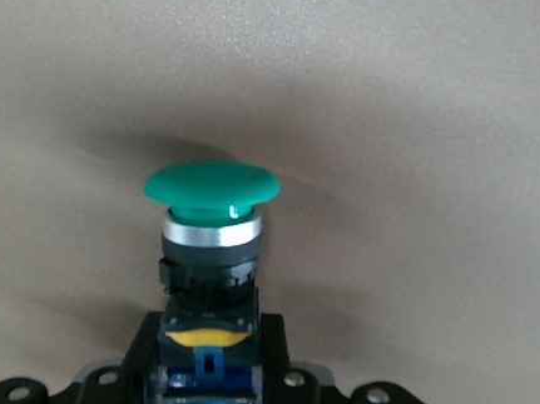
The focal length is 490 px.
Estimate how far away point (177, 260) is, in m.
0.14
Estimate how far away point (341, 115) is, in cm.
15.4
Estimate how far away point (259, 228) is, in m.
0.14
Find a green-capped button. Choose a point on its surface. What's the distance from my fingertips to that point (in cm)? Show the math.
Where the fingertips would meet: at (216, 344), depth ≈ 16.4 cm
Green-capped button: at (208, 194), depth ≈ 13.3 cm
Ahead = object depth − fingertip depth = 13.3 − 16.4 = -3.1 cm
Right of the fingertips ≈ 0.0 cm
Down from the fingertips ≈ -5.3 cm
Straight-line distance = √(ahead² + right² + down²) = √((-3.1)² + 0.0² + (-5.3)²) = 6.1 cm
